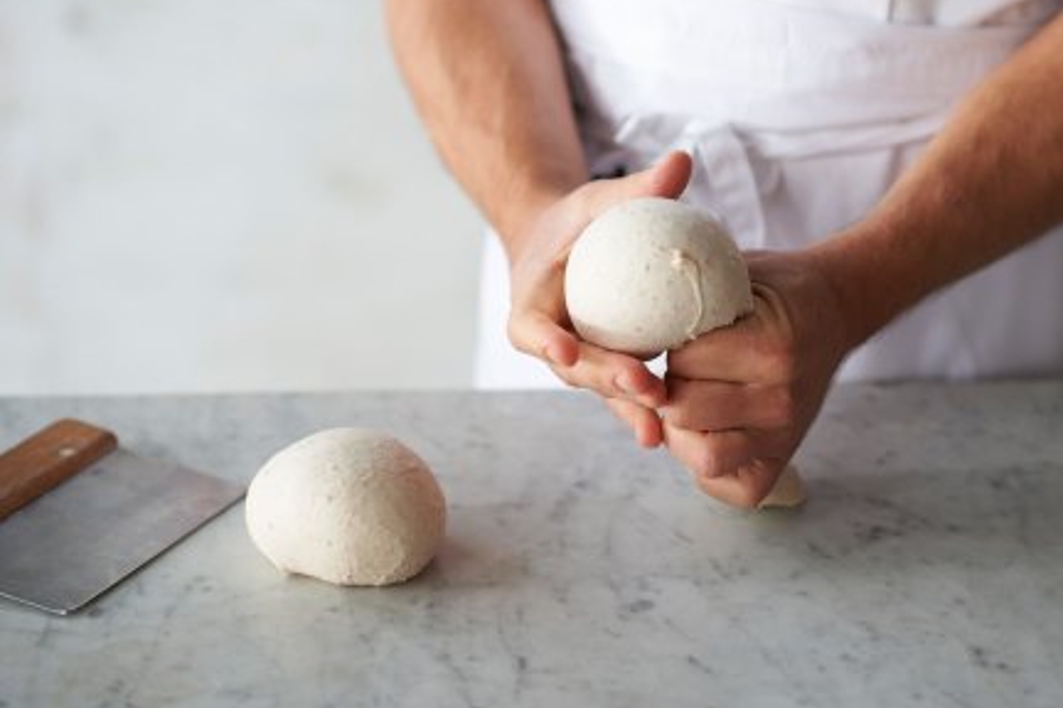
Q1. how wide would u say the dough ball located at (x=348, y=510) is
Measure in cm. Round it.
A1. 10 cm

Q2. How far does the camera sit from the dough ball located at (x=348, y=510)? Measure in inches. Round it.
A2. 47 in

